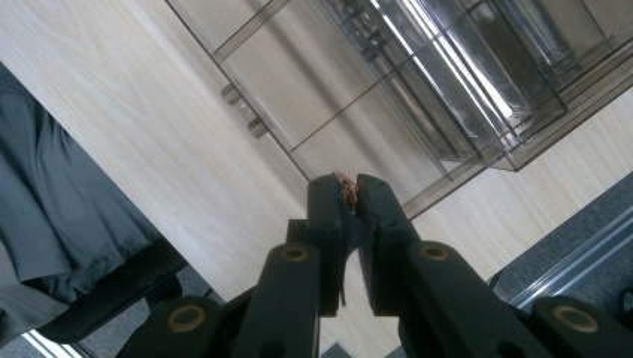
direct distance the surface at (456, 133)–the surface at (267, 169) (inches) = 6.2
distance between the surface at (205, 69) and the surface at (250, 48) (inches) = 1.6
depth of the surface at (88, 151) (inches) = 10.8
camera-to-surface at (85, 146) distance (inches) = 10.7
